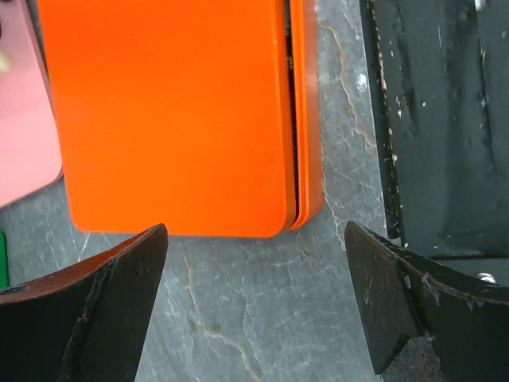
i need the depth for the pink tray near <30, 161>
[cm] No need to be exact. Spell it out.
thirty-seven centimetres
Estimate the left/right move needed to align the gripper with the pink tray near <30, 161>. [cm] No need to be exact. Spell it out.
left: twenty-seven centimetres
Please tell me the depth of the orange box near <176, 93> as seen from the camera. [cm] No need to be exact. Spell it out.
twenty-one centimetres
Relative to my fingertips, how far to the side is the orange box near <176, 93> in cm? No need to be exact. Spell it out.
left: five centimetres
